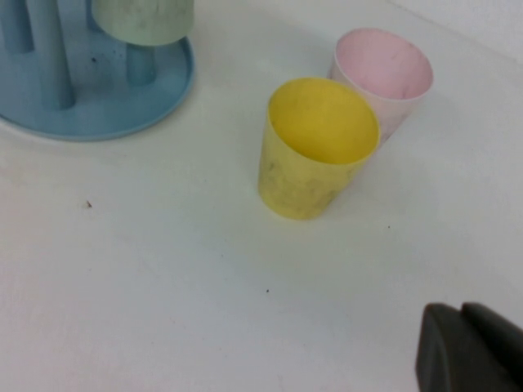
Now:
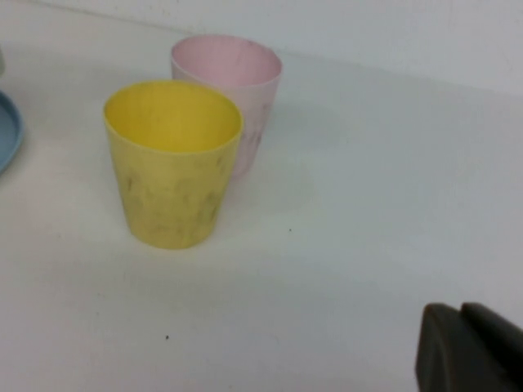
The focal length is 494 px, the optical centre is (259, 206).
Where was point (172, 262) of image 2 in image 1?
[286, 229]
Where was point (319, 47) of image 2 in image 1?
[481, 31]
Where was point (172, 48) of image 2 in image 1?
[338, 41]
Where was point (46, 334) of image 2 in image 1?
[184, 262]
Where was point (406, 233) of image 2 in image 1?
[495, 259]
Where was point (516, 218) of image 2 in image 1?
out of view
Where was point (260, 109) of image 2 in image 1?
[399, 117]
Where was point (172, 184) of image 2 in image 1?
[305, 180]
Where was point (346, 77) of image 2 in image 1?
[498, 71]
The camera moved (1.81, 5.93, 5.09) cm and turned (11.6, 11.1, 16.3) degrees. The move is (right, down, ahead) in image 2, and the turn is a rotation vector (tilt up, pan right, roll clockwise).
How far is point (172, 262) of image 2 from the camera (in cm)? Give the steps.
Match in image 1: (286, 229)
Lens distortion: small
With the camera's turn undone = (286, 229) rotated by (-11.6, -11.1, -16.3) degrees = (210, 336)
Shift in y = 336 - 262 = 74 px
Pixels from centre = 336 - 206 = 130 px
Depth = (focal length * move down - pixels from centre * move ahead) / shift = (494 * 5.93 - 130 * 5.09) / 74 = (2929.42 - 661.7) / 74 = 2267.72 / 74 = 30.6 cm
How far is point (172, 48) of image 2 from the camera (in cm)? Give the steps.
Match in image 1: (338, 41)
Lens distortion: small
With the camera's turn undone = (338, 41) rotated by (-11.6, -11.1, -16.3) degrees = (208, 145)
Shift in y = 145 - 48 = 97 px
Pixels from centre = 145 - 206 = -61 px
Depth = (focal length * move down - pixels from centre * move ahead) / shift = (494 * 5.93 - (-61) * 5.09) / 97 = (2929.42 - (-310.49)) / 97 = 3239.91 / 97 = 33.4 cm
